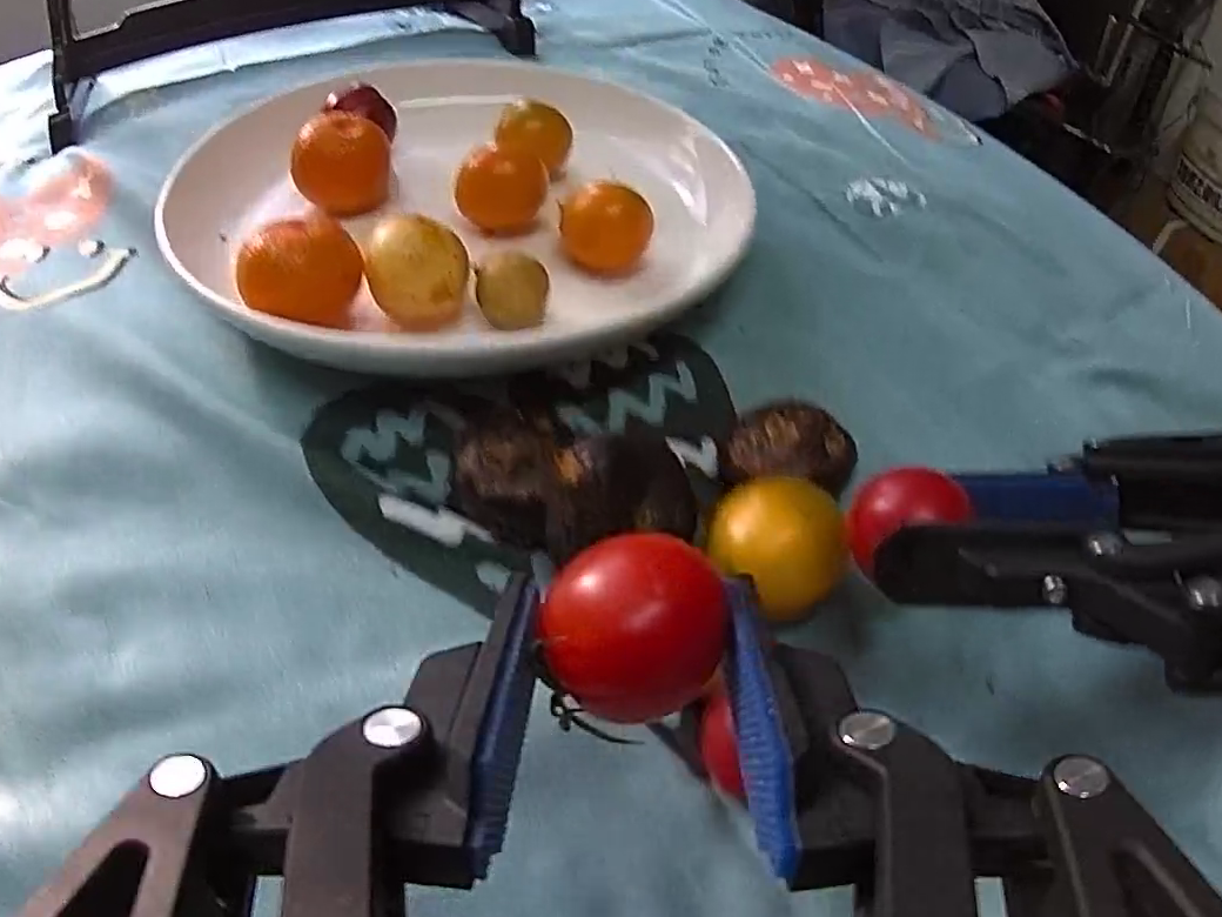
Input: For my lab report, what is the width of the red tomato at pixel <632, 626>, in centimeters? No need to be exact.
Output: roughly 3cm
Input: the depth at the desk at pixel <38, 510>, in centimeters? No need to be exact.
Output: roughly 17cm
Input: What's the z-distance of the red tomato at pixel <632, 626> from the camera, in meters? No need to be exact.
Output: roughly 0.10m
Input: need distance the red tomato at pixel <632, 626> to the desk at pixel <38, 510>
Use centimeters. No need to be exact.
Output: roughly 20cm
